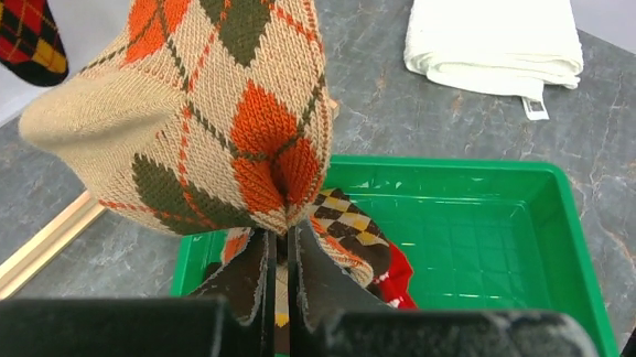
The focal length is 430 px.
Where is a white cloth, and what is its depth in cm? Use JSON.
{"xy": [493, 30], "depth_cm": 56.3}
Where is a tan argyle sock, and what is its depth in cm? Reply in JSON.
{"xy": [193, 126], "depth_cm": 10.6}
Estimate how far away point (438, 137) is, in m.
0.528
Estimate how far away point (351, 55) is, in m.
0.608
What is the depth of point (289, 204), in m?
0.113
